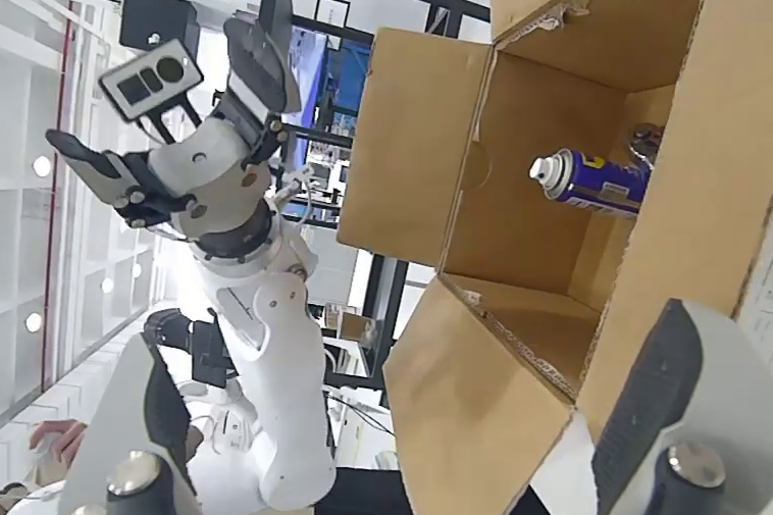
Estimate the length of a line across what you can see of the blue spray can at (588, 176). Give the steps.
Real size ≈ 4.0 cm
Edges: (582, 206), (593, 157)
Size in pixels = √((593 - 582)² + (206 - 157)²) = 50 px
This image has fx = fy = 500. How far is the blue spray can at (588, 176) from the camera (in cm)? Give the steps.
Depth = focal length × real size / size in pixels = 500 × 4.0 / 50 = 40.0 cm
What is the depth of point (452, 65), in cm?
48.9
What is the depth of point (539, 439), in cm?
25.3
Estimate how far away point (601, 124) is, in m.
0.52
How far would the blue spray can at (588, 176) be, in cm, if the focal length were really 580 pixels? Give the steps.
Depth = focal length × real size / size in pixels = 580 × 4.0 / 50 = 46.4 cm
